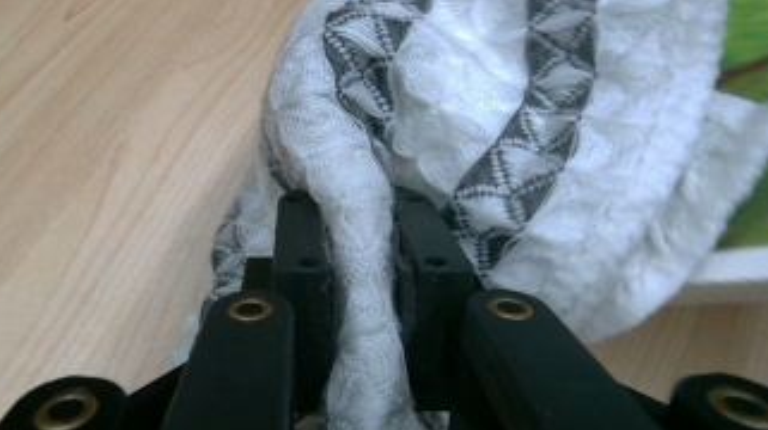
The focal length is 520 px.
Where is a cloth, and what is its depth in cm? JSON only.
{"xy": [477, 101], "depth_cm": 11.8}
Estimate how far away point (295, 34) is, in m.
0.133
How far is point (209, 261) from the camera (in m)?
0.194
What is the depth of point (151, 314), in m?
0.187
